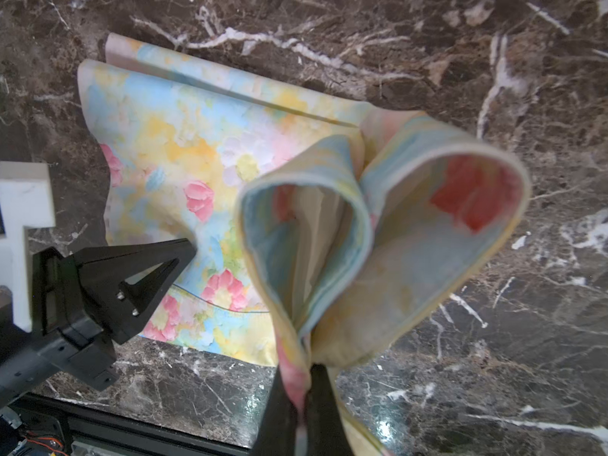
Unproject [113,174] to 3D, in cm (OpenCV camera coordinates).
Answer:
(-17.6, -4.6, 23.4)

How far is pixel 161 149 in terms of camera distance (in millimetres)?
215

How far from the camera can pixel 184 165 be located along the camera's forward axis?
216 millimetres

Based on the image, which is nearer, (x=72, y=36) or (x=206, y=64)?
(x=206, y=64)

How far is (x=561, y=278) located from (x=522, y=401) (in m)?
0.106

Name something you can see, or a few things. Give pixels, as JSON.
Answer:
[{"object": "floral skirt", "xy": [424, 258]}, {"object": "cloth", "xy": [391, 236]}]

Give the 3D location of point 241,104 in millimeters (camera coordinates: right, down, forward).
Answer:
(-47, -87, 192)

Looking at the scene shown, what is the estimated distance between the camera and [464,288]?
203mm

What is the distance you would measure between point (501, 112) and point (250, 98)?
175 millimetres

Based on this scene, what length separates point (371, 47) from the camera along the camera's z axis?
0.579 feet

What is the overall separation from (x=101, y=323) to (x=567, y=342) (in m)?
0.339

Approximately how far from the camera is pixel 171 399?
0.997 ft

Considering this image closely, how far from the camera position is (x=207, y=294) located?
0.246 m

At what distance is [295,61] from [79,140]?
0.716 ft

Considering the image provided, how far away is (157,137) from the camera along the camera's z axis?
0.695ft

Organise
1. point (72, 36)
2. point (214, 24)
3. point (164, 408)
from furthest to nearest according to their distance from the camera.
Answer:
point (164, 408), point (72, 36), point (214, 24)

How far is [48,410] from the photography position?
0.350m

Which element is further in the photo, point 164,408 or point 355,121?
point 164,408
